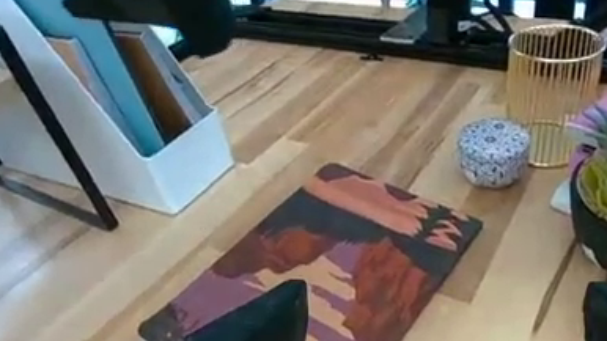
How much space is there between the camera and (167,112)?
506mm

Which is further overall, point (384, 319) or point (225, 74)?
point (225, 74)

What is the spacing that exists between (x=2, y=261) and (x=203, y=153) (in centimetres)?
19.6

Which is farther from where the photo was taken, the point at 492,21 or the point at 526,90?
the point at 492,21

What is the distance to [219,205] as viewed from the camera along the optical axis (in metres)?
0.499

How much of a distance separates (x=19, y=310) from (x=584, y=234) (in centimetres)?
43.2

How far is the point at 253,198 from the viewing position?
19.64 inches

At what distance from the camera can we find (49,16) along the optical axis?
0.424 m

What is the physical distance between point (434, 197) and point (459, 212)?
0.033 meters

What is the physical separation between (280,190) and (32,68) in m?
0.219

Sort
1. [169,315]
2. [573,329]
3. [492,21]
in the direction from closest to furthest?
[573,329], [169,315], [492,21]

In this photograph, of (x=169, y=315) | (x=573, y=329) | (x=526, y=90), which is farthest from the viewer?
(x=526, y=90)

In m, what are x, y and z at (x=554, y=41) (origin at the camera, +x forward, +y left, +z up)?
(0.472, -0.242, 0.125)

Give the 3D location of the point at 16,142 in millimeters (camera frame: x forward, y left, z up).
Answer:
(552, 278, 25)

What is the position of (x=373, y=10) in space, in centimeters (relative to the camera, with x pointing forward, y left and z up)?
(82.6, -11.4, 25.3)

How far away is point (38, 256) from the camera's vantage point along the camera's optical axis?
0.482 metres

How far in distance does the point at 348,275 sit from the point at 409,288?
1.96 inches

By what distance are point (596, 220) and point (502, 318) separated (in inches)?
3.59

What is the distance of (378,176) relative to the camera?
1.618 feet

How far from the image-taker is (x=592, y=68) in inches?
17.10

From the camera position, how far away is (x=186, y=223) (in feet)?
1.589

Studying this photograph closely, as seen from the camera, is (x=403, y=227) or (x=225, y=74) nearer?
(x=403, y=227)

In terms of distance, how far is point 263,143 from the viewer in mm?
581
